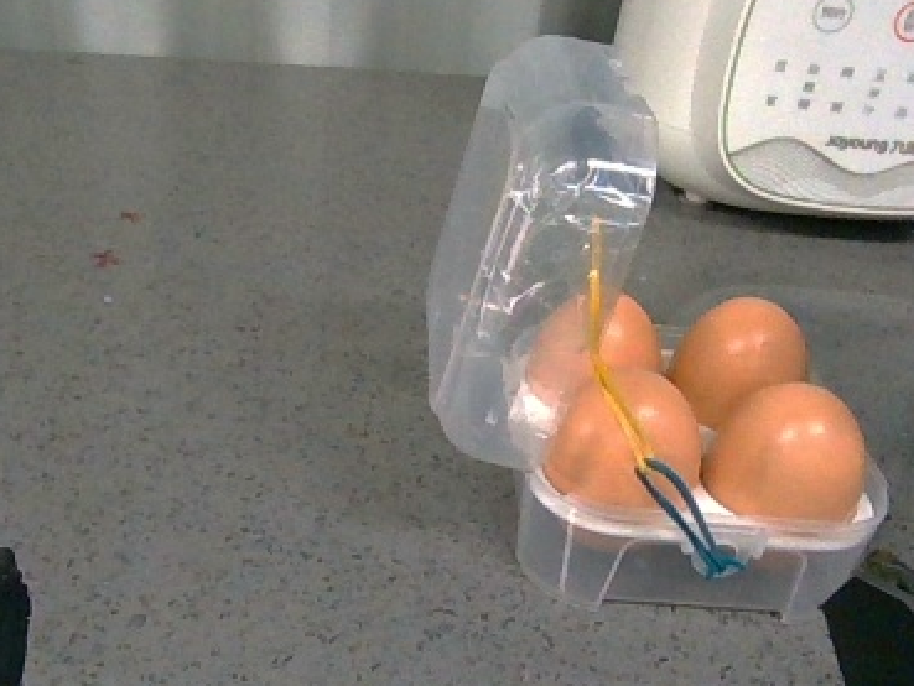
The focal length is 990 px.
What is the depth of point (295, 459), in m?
0.325
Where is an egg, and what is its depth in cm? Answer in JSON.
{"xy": [783, 461], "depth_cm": 25.1}
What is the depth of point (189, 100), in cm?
66.1
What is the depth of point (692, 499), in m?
0.249
